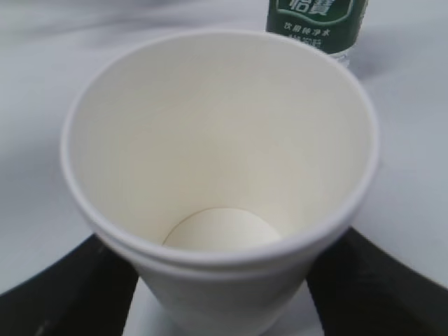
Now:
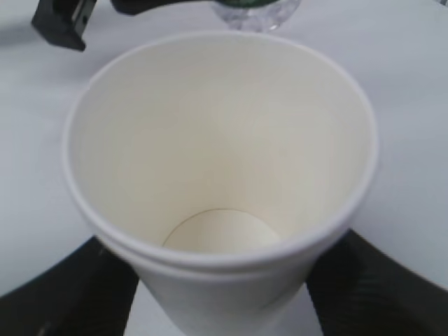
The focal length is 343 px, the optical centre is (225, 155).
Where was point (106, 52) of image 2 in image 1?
out of view
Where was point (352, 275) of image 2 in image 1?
on the gripper
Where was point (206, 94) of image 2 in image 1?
out of view
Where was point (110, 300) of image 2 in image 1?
on the gripper
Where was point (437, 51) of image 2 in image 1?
out of view
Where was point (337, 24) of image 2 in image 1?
out of view
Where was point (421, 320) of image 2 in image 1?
on the gripper
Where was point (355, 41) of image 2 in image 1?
out of view
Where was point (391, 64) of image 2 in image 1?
out of view
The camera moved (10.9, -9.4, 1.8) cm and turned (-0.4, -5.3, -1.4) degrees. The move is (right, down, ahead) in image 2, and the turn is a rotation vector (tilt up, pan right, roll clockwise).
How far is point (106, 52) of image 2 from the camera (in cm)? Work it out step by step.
Same point in image 1: out of view, so can't triangulate
Depth: about 39.3 cm
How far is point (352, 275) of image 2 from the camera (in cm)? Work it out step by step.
Same point in image 1: it moves with the camera, so can't triangulate
Depth: about 8.1 cm
